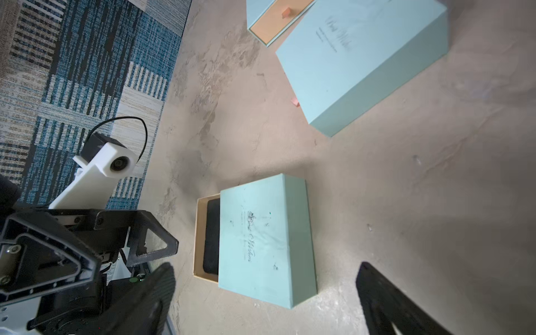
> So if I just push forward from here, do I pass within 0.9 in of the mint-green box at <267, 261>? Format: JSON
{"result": false}
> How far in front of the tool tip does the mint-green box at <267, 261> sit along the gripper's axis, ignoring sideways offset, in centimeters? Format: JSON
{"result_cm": 4.4}
